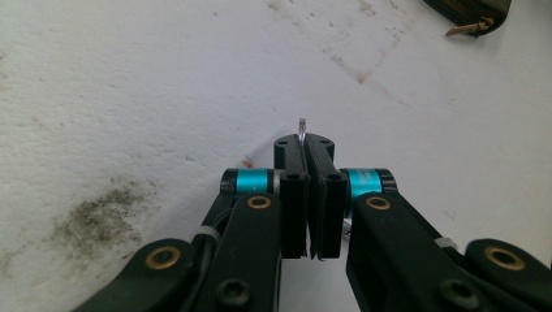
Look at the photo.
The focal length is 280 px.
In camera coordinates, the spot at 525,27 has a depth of 28.1 cm.
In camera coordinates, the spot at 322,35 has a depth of 17.5 cm.
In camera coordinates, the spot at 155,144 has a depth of 11.2 cm.
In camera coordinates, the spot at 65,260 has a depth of 8.8 cm.
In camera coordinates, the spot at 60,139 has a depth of 10.2 cm.
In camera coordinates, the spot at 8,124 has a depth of 9.9 cm.
